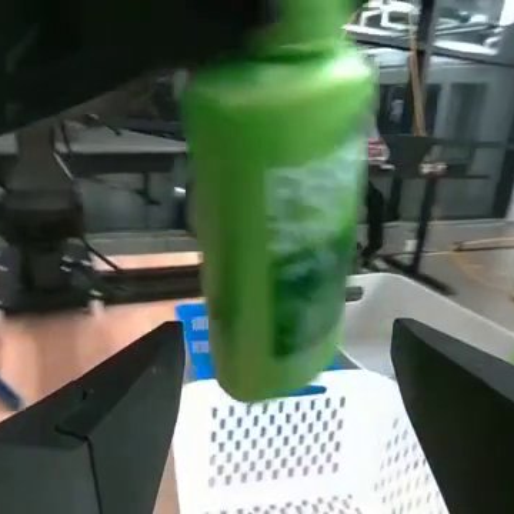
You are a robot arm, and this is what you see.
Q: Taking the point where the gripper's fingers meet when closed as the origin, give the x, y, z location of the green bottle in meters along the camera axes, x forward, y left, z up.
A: [-0.030, 0.007, 0.044]
